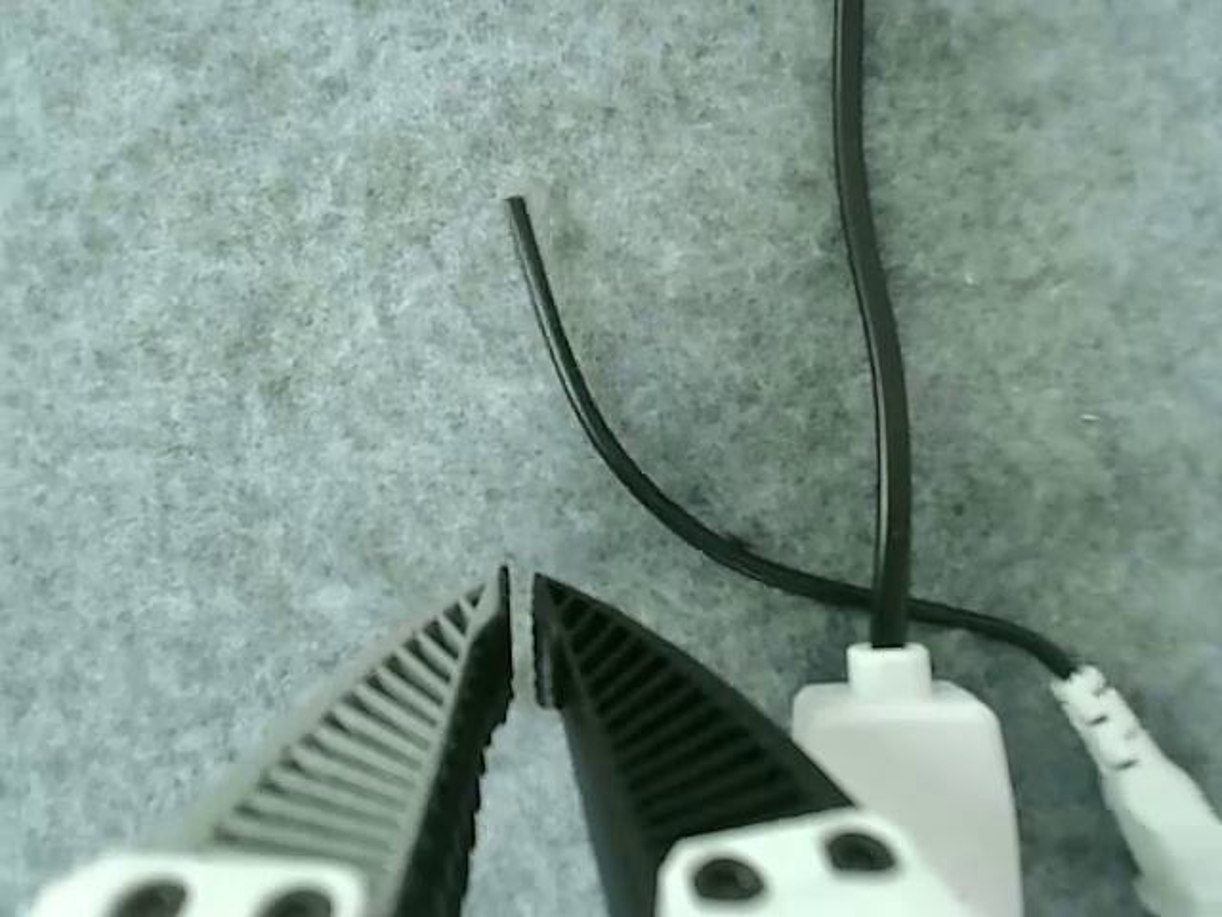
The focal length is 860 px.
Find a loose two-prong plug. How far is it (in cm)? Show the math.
Pixel: (1158, 812)
Edge pixels: (1110, 809), (1187, 777)
Size in the image = √((1187 - 1110)² + (809 - 777)²) = 83 px
Actual size ≈ 1.2 cm
Depth = focal length · actual size / size in the image = 860 · 1.2 / 83 = 12.4 cm
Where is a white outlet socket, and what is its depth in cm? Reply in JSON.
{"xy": [907, 755], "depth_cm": 11.6}
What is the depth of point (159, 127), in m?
0.150
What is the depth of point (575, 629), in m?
0.112
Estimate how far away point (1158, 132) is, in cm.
13.5
